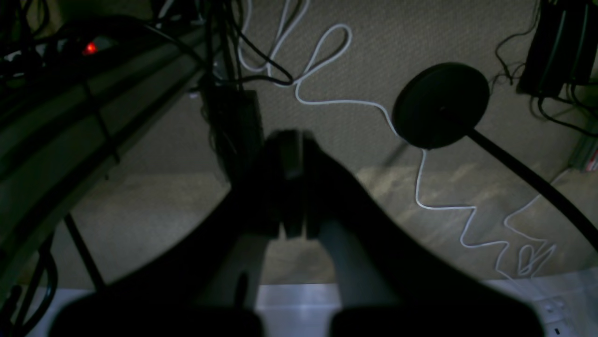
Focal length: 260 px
Question: Can you tell how far pixel column 110, row 257 is from the camera? Measure in cm.
Answer: 86.2 centimetres

Question: Seen from the camera, which is farther off, pixel column 215, row 183 or pixel column 437, row 91?
Answer: pixel column 215, row 183

Question: Camera-to-pixel column 159, row 163 range? Measure in cm.
Answer: 65.9 centimetres

Question: dist pixel column 437, row 91 to pixel column 279, row 84? Measure in cm.
Answer: 36.5 centimetres

Question: closest to cam between pixel column 424, row 181 and pixel column 279, row 84?
Answer: pixel column 279, row 84

Question: Depth reading at pixel column 585, row 182? Measure in cm.
Answer: 80.6 centimetres

Question: How far do you reckon pixel column 215, row 183 is from pixel column 159, row 163? Measure in cm.
Answer: 14.9 centimetres

Question: Give me the direct distance from pixel column 110, row 257 to pixel column 585, row 182. Measure in cm.
Answer: 158.1 centimetres

